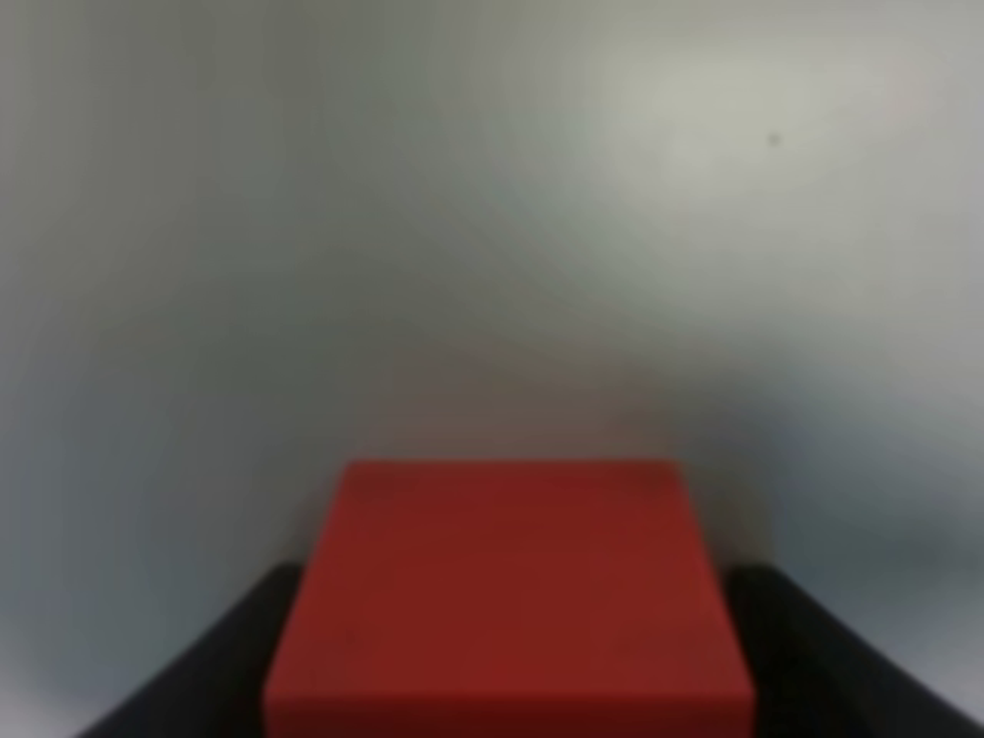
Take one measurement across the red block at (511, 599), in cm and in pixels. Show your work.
Real size ≈ 4.3 cm
Opposite edges: (299, 599), (721, 599)
Size in the image = 721 - 299 = 422 px
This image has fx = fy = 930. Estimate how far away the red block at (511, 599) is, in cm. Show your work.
Depth = focal length · real size / size in the image = 930 · 4.3 / 422 = 9.5 cm
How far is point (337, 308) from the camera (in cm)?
10.8
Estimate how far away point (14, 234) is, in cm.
10.3
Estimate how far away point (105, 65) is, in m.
0.10
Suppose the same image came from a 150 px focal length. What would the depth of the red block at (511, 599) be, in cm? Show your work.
Depth = focal length · real size / size in the image = 150 · 4.3 / 422 = 1.5 cm
